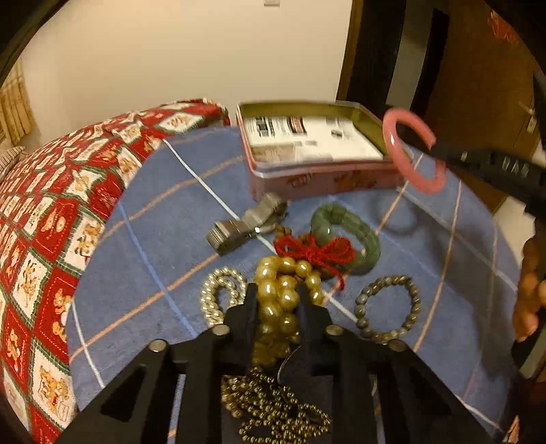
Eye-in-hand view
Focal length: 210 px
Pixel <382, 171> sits 20.4 centimetres from the camera.
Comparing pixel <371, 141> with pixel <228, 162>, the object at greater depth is pixel <371, 141>.
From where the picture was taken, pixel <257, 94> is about 110.0 centimetres away.
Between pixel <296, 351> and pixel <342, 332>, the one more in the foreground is pixel <342, 332>.
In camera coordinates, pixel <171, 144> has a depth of 24.4 centimetres.
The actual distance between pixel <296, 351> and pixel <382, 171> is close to 19.8 centimetres.
